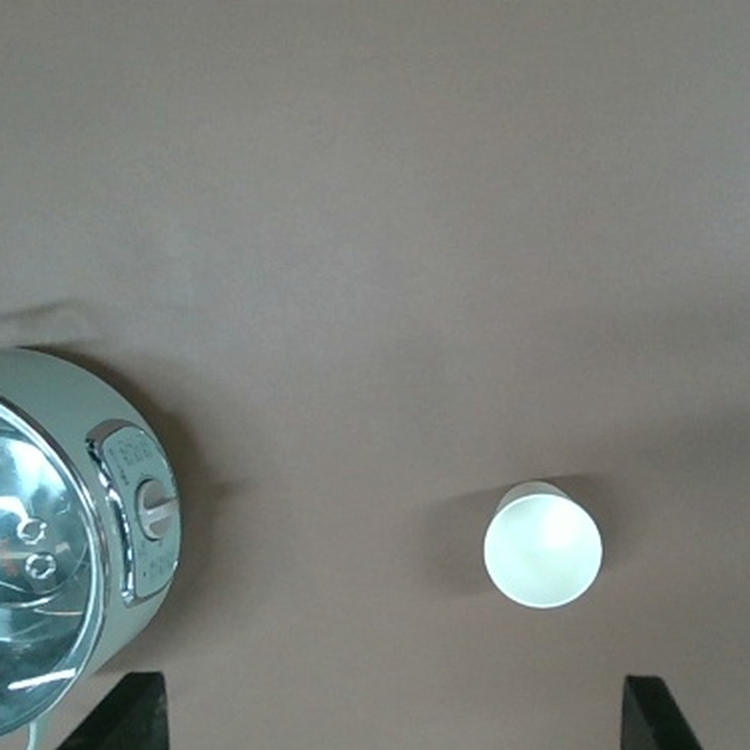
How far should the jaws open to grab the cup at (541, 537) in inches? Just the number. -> 3.0
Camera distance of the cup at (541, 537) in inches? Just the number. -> 19.9
